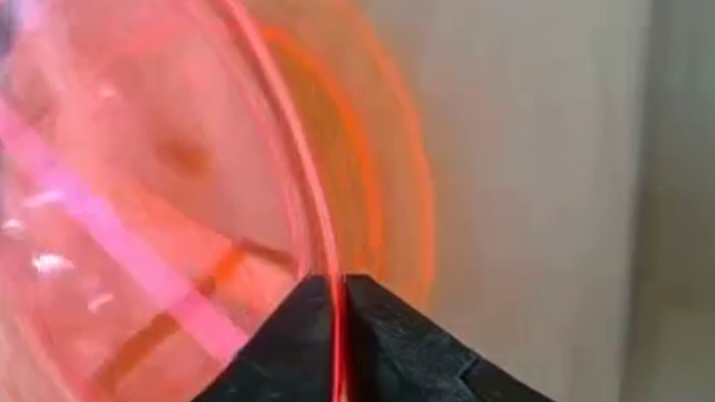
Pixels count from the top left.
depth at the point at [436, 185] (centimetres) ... 14.7
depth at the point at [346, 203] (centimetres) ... 15.5
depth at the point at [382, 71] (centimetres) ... 15.3
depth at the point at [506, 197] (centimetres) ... 14.1
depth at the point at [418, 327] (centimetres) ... 8.6
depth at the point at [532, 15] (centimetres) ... 14.0
